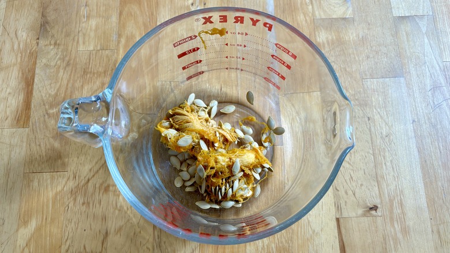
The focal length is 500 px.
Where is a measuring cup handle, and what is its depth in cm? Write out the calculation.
Position in the image: (84, 119)
Endpoints: (60, 132), (108, 105)
Size in the image = √((108 − 60)² + (132 − 105)²) = 55 px
Actual size ≈ 4.7 cm
Depth = focal length × actual size / size in the image = 500 × 4.7 / 55 = 42.7 cm
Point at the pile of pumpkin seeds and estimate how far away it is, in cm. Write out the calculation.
Position in the image: (237, 173)
Endpoints: (166, 115), (259, 188)
Size in the image = √((259 − 166)² + (188 − 115)²) = 118 px
Actual size ≈ 11.5 cm
Depth = focal length × actual size / size in the image = 500 × 11.5 / 118 = 48.7 cm
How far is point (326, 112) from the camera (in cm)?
46.9
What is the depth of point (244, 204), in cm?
48.2
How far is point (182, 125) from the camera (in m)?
0.483
